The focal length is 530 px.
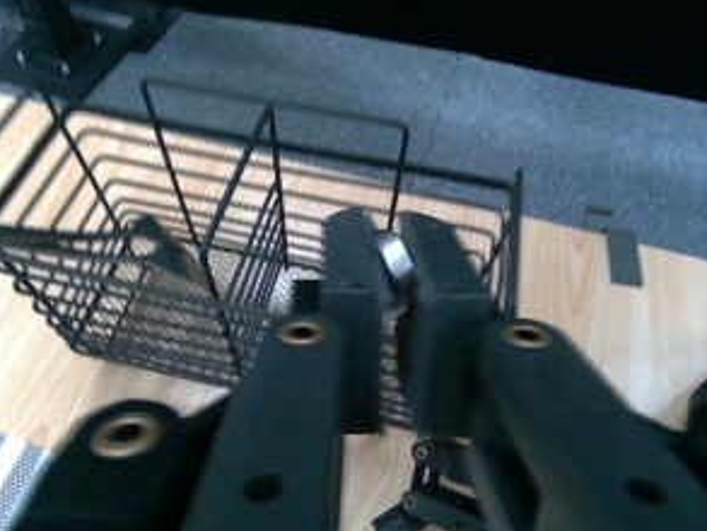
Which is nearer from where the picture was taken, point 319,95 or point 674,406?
point 674,406

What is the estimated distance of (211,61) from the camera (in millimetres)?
1425

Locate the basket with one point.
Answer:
(201,216)

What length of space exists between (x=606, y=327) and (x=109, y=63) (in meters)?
1.42

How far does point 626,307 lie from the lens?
33.2 centimetres

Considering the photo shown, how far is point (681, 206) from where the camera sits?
3.952 feet

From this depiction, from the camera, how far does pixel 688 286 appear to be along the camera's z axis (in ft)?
1.12

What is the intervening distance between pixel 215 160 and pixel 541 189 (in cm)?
99.0

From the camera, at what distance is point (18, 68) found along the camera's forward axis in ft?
4.36

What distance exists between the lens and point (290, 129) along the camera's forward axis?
4.187 ft

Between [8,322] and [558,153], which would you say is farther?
[558,153]

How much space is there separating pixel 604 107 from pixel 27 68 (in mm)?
1498

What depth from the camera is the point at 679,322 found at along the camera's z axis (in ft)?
1.07

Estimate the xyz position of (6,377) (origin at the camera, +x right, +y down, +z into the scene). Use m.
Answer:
(-0.197, 0.064, 0.295)

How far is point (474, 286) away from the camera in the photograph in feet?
0.28

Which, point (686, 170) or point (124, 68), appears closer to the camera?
point (686, 170)

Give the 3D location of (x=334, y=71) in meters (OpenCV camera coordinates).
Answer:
(-0.052, -0.526, 1.413)

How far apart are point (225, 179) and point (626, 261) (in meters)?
0.28
